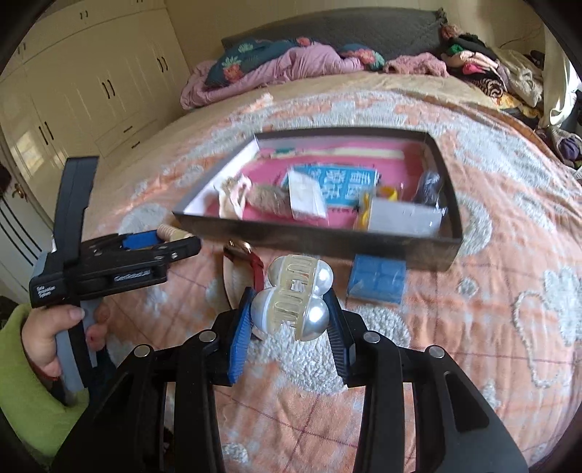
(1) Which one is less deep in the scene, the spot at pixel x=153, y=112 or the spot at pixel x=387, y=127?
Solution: The spot at pixel x=387, y=127.
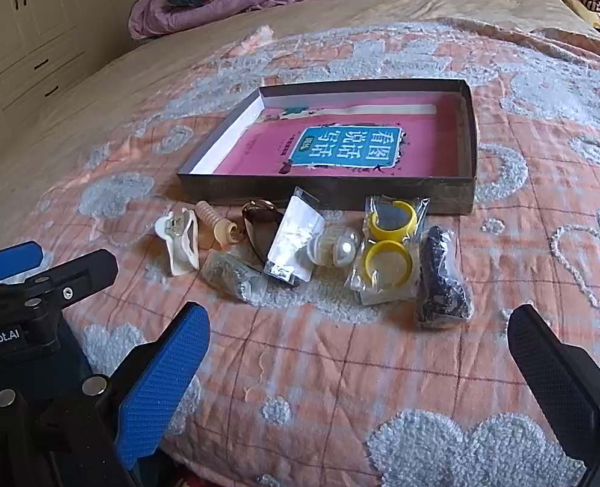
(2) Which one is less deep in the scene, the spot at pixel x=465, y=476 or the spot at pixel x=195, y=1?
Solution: The spot at pixel x=465, y=476.
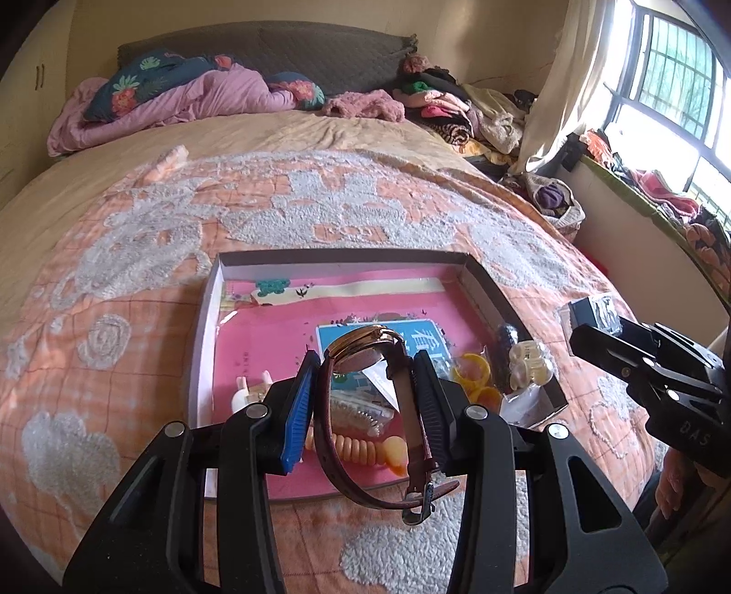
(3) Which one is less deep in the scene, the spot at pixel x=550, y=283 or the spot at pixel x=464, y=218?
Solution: The spot at pixel x=550, y=283.
